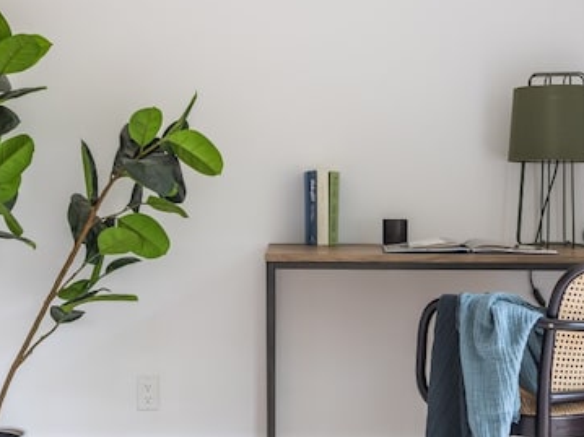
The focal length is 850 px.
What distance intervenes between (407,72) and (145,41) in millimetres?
835

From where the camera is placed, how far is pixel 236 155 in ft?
8.78

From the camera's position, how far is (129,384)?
269 cm

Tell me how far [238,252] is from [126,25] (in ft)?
2.63

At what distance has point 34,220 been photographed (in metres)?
2.67

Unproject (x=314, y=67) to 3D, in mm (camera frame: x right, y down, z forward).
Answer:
(72, -480, 2672)

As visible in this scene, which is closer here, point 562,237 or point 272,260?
point 272,260

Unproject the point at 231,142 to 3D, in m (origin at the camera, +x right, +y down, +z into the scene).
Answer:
(-0.19, -0.24, 2.67)

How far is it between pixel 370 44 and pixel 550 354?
1284 mm

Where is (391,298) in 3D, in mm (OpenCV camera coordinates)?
(315, 253, 2700)

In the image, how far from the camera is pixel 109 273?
2624mm

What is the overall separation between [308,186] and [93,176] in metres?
0.63

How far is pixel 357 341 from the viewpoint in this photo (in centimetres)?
270

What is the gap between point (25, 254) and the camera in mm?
2666

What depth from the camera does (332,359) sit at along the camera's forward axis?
2702 mm

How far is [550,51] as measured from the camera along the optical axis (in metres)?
2.67

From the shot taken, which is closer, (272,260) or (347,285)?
(272,260)

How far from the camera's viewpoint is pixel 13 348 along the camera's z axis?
2675mm

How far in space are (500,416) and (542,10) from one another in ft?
4.83

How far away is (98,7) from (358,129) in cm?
91

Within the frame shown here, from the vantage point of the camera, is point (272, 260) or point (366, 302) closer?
point (272, 260)
